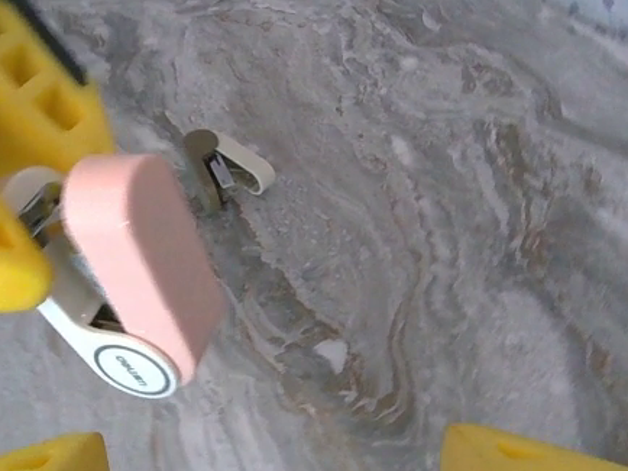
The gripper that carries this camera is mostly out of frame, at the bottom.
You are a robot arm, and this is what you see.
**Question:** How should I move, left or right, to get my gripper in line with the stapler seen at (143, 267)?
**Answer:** Left

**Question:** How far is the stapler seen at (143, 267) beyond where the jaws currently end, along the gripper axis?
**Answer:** 0.036m

